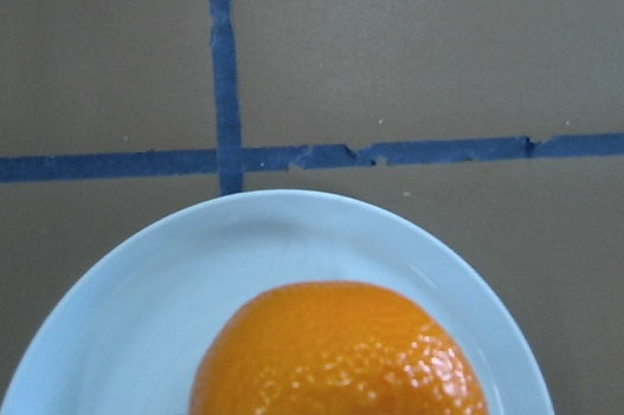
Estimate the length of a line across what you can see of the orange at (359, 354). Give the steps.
Physical size ≈ 7.6 cm
Opposite edges: (206, 354), (462, 354)
Size in the image = 462 − 206 = 256 px
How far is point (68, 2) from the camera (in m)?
0.227
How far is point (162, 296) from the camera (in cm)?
19.9
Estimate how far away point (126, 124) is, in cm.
21.8
